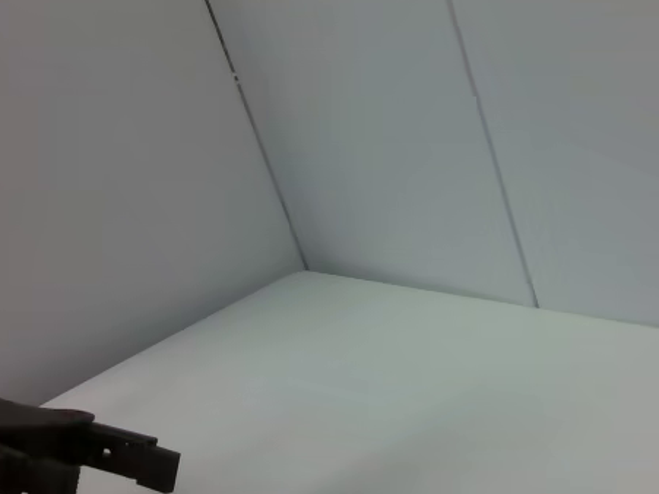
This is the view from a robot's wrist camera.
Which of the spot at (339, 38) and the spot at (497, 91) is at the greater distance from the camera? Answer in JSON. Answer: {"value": "spot at (339, 38)"}
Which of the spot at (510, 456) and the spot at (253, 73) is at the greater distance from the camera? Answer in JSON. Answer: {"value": "spot at (253, 73)"}
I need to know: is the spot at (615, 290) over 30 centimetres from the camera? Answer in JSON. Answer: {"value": true}
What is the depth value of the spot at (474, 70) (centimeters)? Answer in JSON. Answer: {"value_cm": 64.2}
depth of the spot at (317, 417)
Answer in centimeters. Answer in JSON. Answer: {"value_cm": 65.4}
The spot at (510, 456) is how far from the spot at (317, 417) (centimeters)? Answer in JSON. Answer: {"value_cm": 18.4}
